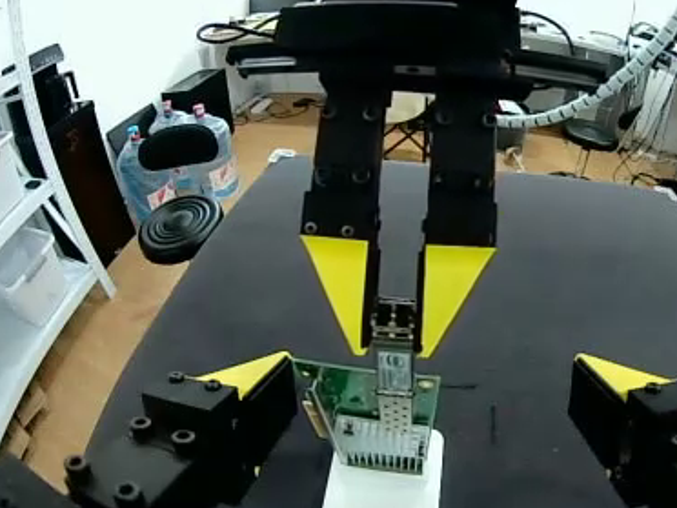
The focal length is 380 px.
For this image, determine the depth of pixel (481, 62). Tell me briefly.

Somewhere near 105 millimetres.

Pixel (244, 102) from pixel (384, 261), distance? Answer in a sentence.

I get 3039 millimetres.

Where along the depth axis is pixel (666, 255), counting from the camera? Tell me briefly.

363 millimetres, roughly.

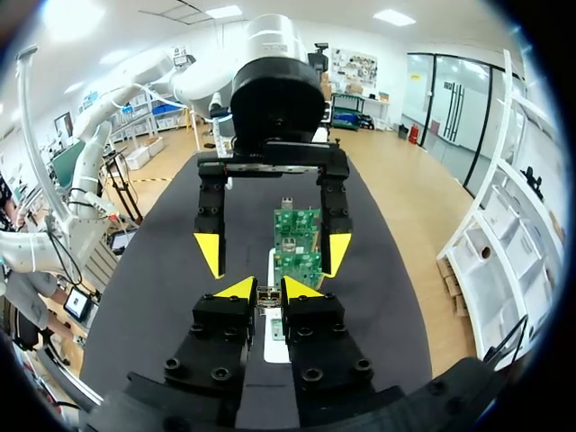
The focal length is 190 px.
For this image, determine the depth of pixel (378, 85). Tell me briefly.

Somewhere near 3214 millimetres.

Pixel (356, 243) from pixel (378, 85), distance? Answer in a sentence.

I get 4611 millimetres.

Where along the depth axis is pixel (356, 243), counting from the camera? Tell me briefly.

398 millimetres, roughly.

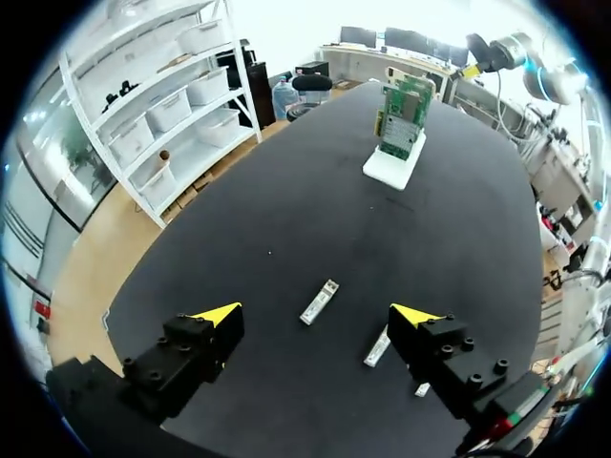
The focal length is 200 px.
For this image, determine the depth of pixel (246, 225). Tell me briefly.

Somewhere near 286 millimetres.

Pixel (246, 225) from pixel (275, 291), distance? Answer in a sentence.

I get 111 millimetres.

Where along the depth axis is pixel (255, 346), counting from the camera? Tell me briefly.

196 millimetres, roughly.

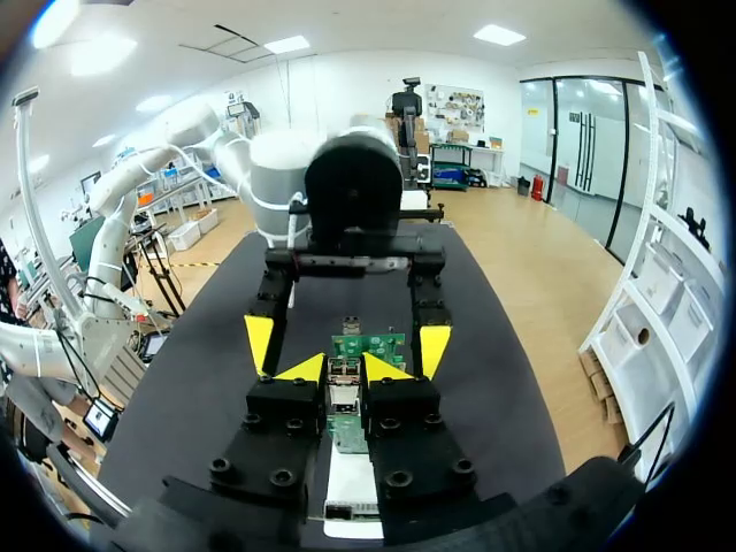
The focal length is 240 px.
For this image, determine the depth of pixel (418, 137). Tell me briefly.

Somewhere near 2916 millimetres.

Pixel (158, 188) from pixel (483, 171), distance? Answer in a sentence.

I get 6063 millimetres.

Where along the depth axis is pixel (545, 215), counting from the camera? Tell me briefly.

2576 millimetres, roughly.

